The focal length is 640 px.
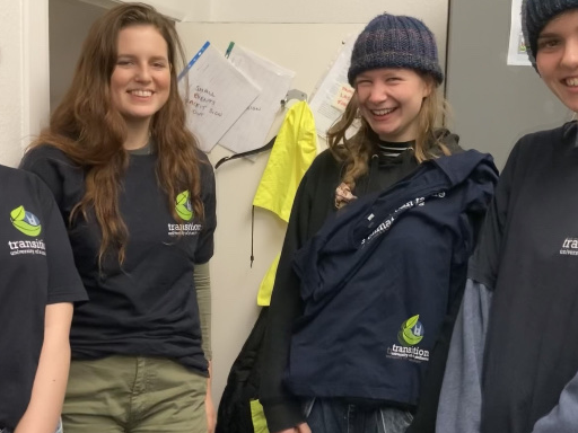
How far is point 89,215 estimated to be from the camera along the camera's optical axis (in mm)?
1333

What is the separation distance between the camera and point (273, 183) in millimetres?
2206

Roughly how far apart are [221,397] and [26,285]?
3.98 feet

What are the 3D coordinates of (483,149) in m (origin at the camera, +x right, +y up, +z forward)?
(0.63, 0.22, 2.08)

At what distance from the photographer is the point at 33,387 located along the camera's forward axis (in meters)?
1.10

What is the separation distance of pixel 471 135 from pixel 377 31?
0.91 metres

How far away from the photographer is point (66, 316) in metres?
1.17

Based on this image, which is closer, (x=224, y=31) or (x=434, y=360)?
(x=434, y=360)

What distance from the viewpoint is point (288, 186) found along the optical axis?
7.22 ft

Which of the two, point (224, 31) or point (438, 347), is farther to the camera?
point (224, 31)

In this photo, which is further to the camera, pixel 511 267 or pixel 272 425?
pixel 272 425

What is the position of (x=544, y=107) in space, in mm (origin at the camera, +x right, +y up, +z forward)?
(813, 347, 2044)

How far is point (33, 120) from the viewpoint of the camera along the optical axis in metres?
1.51

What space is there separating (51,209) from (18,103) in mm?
396

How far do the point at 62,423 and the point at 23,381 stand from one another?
298mm

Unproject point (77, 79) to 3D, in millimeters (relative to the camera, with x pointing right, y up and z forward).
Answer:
(-484, 314, 1453)

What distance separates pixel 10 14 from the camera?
141 centimetres

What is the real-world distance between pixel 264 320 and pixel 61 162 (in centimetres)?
103

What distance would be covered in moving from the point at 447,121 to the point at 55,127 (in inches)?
39.0

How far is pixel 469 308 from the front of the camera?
1036 millimetres

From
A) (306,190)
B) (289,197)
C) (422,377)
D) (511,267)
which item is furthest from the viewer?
(289,197)

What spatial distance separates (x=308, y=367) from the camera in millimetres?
1232

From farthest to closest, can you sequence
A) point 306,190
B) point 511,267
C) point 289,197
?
point 289,197, point 306,190, point 511,267
